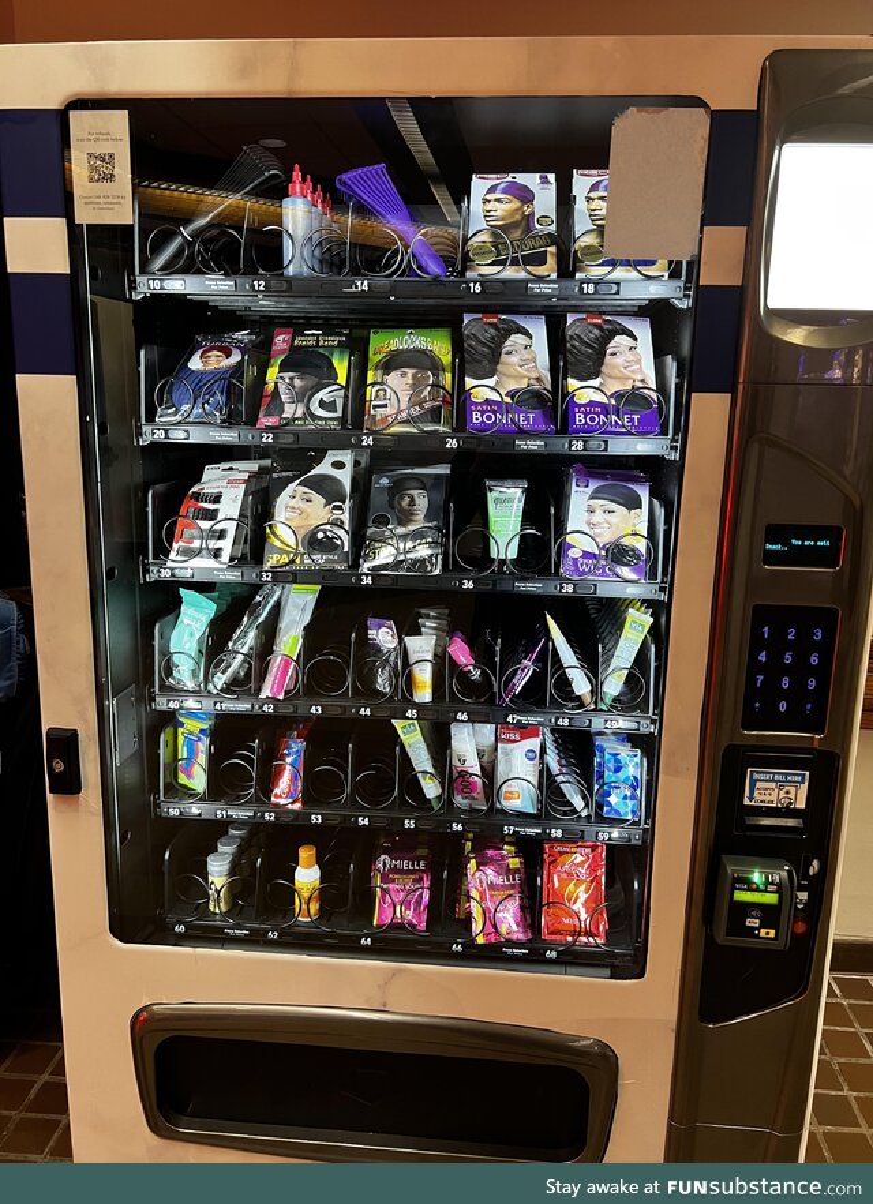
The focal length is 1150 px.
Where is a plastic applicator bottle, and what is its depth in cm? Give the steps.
Pixel: (296, 222)
Edge pixels: (295, 274), (298, 164)
Size in pixels = √((298 − 295)² + (274 − 164)²) = 110 px
Physical size ≈ 15.2 cm
Distance from the camera = focal length × physical size ÷ size in pixels = 1150 × 15.2 ÷ 110 = 158.9 cm
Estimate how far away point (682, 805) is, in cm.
154.2
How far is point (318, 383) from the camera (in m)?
1.68
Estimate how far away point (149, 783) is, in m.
1.73
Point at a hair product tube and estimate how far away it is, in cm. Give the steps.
Pixel: (289, 637)
Edge pixels: (272, 697), (304, 585)
Size in pixels = √((304 − 272)² + (697 − 585)²) = 116 px
Physical size ≈ 17.5 cm
Distance from the camera = focal length × physical size ÷ size in pixels = 1150 × 17.5 ÷ 116 = 173.5 cm
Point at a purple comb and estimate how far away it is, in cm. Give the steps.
Pixel: (389, 210)
Edge pixels: (352, 168), (445, 274)
Size in pixels = √((445 − 352)² + (274 − 168)²) = 141 px
Physical size ≈ 19.9 cm
Distance from the camera = focal length × physical size ÷ size in pixels = 1150 × 19.9 ÷ 141 = 162.3 cm
